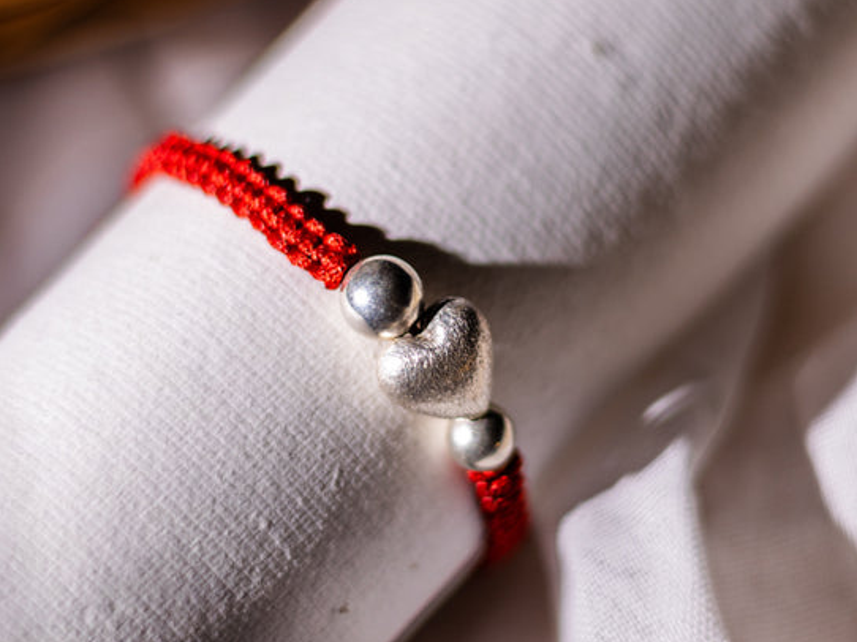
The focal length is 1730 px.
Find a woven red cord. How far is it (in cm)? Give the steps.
Position in the image: (323, 266)
Edge pixels: (181, 133), (528, 525)
Span in the image = √((528 - 181)² + (525 - 133)²) = 524 px
Real span ≈ 4.4 cm
Depth = focal length · real span / span in the image = 1730 · 4.4 / 524 = 14.5 cm
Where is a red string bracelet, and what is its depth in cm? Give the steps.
Position in the image: (378, 310)
Edge pixels: (179, 133), (527, 528)
Span in the image = √((527 - 179)² + (528 - 133)²) = 526 px
Real span ≈ 4.2 cm
Depth = focal length · real span / span in the image = 1730 · 4.2 / 526 = 13.8 cm
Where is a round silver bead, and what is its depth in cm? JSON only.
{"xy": [381, 296], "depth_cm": 13.6}
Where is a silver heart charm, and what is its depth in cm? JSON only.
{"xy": [441, 364], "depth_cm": 13.6}
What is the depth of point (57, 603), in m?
0.134
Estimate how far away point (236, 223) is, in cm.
14.5
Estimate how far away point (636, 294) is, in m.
0.152
